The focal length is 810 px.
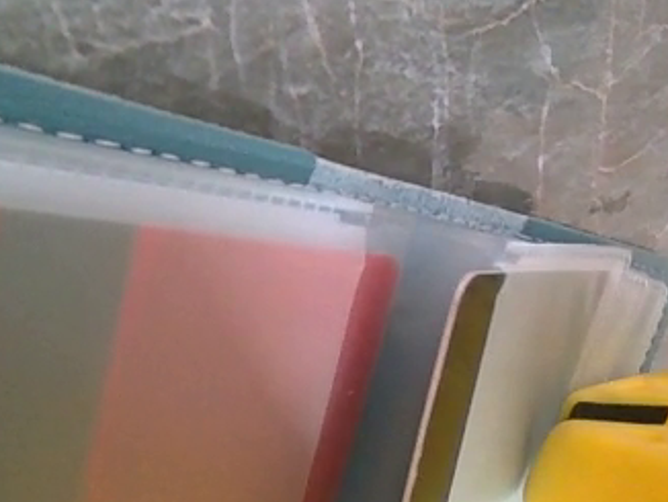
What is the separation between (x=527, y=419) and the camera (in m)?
0.117

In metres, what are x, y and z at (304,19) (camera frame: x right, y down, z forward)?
(-0.003, -0.021, 0.078)

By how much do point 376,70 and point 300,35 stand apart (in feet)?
0.036

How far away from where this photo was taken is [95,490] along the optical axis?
0.067m

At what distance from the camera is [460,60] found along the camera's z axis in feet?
0.308

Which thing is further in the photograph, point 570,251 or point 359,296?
point 570,251

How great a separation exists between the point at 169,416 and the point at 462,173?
0.163 ft

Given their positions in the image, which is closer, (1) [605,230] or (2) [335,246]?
(2) [335,246]

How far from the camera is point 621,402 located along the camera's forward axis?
12.7cm

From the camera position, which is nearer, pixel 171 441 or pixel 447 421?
pixel 171 441

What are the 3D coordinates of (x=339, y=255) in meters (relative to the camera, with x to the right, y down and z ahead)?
(0.001, 0.001, 0.080)

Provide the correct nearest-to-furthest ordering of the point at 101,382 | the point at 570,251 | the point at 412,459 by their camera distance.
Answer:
1. the point at 101,382
2. the point at 412,459
3. the point at 570,251

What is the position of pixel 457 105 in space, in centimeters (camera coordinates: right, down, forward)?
(1.5, -1.7, 9.6)

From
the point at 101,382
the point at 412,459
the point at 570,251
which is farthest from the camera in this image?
the point at 570,251

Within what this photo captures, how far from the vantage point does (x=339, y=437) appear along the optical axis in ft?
0.292

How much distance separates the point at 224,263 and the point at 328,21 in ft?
0.087

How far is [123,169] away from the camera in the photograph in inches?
2.46

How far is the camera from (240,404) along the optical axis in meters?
0.076

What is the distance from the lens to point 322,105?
0.083 m

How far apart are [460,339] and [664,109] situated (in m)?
0.063

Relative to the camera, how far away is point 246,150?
0.243 ft
